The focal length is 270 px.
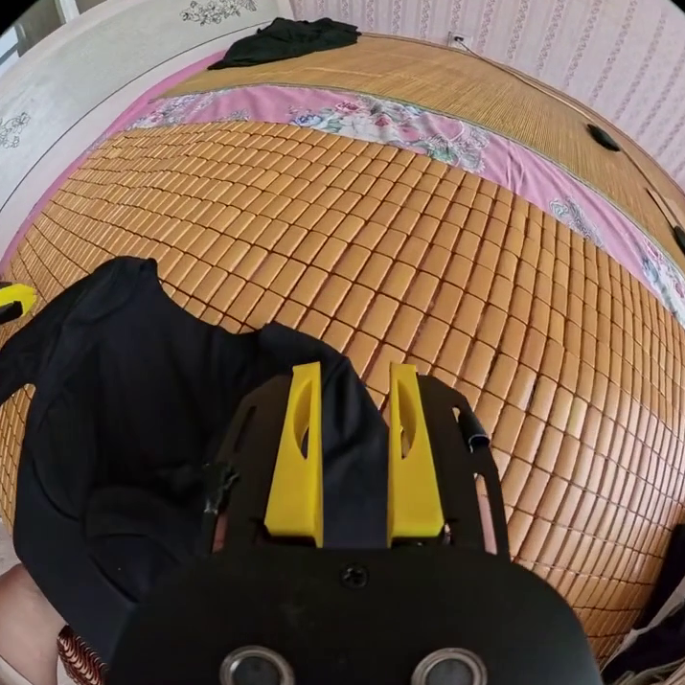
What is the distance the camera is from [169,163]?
1.231 ft

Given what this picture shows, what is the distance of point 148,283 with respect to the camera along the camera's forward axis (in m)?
0.27

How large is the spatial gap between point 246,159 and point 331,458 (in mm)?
427

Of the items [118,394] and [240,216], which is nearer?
[118,394]

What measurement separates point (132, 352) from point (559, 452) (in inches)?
17.41

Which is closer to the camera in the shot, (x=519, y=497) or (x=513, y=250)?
(x=519, y=497)

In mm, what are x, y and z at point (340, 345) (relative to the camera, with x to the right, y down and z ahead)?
(-2, 2, 240)

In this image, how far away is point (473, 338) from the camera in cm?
23.5

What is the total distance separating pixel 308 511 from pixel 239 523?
0.72 inches

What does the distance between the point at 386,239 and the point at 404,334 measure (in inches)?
4.36

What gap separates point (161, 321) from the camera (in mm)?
251

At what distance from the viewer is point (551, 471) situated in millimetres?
186

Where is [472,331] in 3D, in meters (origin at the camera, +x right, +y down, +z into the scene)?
(0.123, -0.011, 0.237)

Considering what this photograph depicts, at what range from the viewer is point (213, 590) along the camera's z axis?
3.6 centimetres

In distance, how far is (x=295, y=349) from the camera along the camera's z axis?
223 millimetres

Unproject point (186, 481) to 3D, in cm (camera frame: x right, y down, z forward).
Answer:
(-13.8, 11.7, 19.2)

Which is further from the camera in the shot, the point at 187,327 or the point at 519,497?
the point at 187,327

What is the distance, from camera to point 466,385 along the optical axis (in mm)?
220

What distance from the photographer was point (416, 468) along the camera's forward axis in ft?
0.22

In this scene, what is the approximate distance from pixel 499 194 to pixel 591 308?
0.626 feet

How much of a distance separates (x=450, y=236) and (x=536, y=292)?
114 mm
